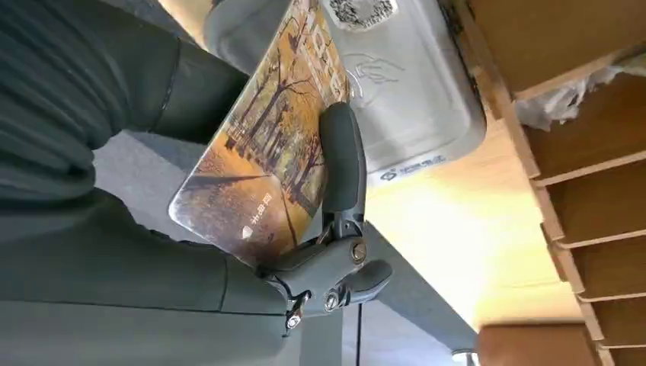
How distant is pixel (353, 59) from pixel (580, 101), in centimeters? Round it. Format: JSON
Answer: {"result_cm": 8}
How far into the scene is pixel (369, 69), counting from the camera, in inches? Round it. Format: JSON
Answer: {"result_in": 5}
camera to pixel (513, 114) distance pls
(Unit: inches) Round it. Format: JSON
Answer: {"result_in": 4}
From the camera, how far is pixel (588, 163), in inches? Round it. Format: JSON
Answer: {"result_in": 4}
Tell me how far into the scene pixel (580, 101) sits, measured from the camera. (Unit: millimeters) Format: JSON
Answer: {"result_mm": 102}
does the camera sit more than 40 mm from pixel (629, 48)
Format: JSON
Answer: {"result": true}
